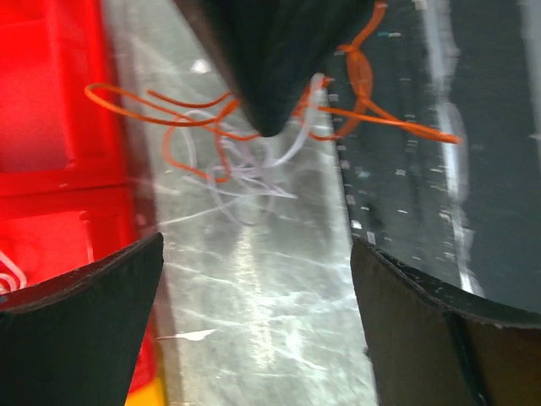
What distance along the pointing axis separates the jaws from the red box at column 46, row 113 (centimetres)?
Roughly 10.1 cm.
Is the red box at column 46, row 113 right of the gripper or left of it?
Should be left.
